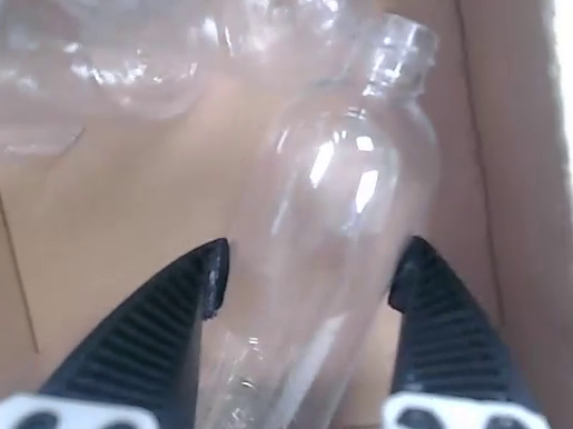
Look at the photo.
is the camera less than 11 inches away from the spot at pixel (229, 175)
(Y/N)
Y
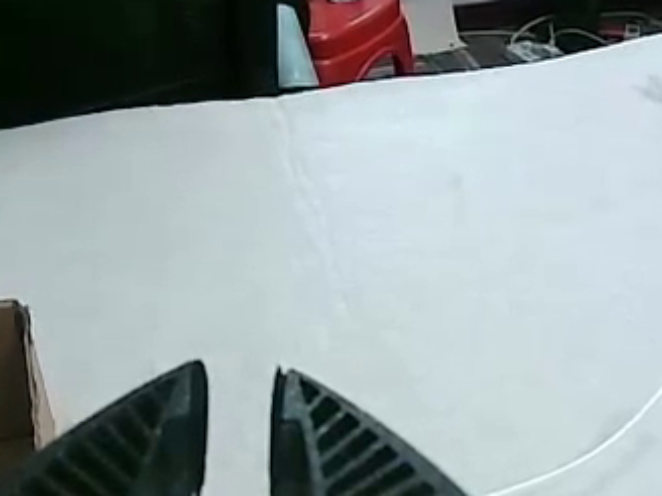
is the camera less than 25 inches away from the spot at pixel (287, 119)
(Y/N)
Y
